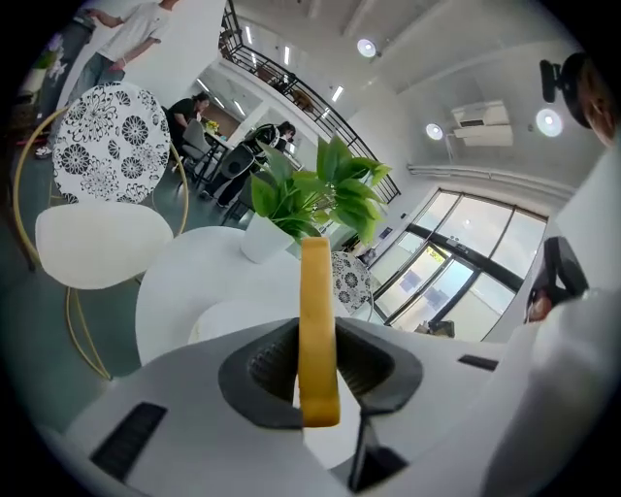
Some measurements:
How far from the camera would you say the spot at column 355, row 134 is, in meters?
about 3.70 metres

which of the spot at column 400, row 236 and the spot at column 245, row 283 does the camera see from farther away
the spot at column 400, row 236

Please report how much more distance separates the camera from the spot at column 197, row 168 than from the spot at column 347, row 274. I need it in meters.
about 0.86 metres

Kindly provide the distance between the spot at column 197, row 168 and the spot at column 245, row 283. I need it in meters.
about 2.68 metres

Would the spot at column 419, row 222 be farther from the viewpoint than the spot at column 389, row 183? Answer yes or no.
no

what's the real distance the spot at column 389, row 183 to the spot at column 400, row 236
I need it in meters.
about 1.92 metres

How much distance lies between the spot at column 355, row 134 and the spot at column 347, row 274, point to point, in meters?
about 4.66 metres

